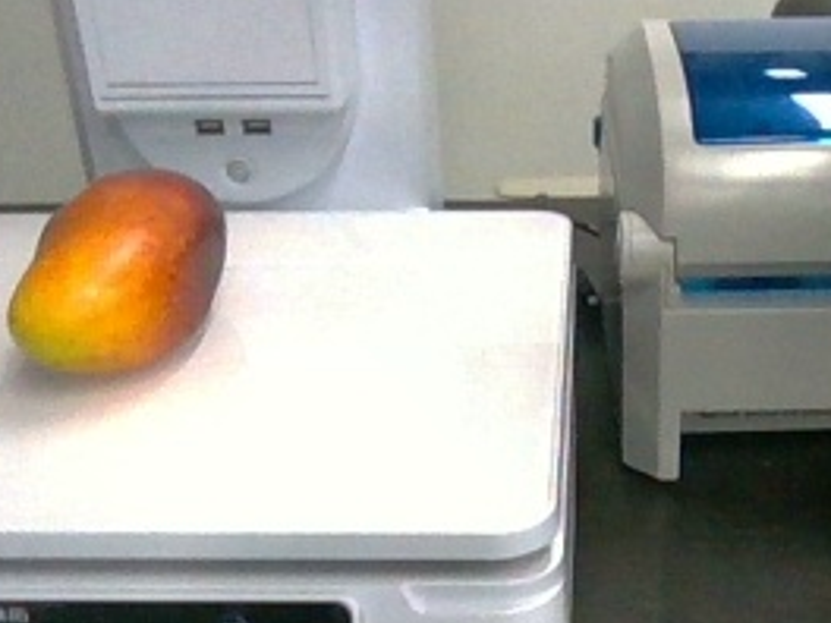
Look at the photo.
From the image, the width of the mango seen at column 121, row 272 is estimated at 6.2 centimetres.
